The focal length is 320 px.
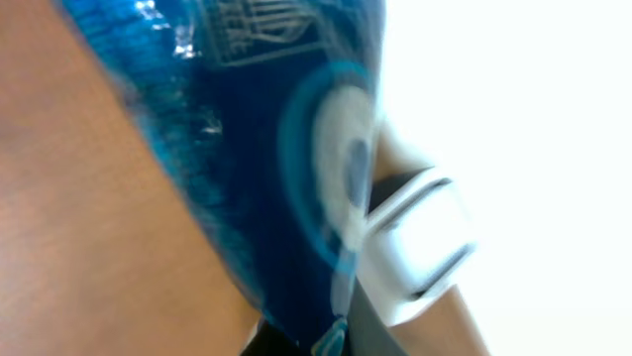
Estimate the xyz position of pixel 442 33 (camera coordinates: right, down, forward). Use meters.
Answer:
(0.100, -0.114, 0.253)

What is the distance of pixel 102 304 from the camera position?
0.190 metres

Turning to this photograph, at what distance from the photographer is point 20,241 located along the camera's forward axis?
0.565ft

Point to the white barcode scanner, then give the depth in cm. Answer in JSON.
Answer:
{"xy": [415, 242], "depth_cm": 24.4}

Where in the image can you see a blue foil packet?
[256, 148]

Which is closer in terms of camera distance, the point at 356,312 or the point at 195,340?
the point at 356,312

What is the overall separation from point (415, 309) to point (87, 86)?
27.5 cm

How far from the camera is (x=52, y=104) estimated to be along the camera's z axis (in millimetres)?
186

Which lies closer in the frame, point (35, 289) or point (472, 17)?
point (35, 289)

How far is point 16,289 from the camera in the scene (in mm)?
169

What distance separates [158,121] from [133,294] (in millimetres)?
113

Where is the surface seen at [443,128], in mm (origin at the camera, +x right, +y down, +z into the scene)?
(116, -45, 293)

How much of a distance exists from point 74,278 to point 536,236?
34.6cm

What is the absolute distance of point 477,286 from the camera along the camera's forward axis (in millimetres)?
358

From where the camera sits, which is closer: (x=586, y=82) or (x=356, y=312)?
(x=356, y=312)

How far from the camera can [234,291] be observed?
0.235 metres

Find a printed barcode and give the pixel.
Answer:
(263, 28)

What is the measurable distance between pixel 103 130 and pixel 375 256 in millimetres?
199

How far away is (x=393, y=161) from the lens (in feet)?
1.134

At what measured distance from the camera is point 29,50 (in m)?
0.182
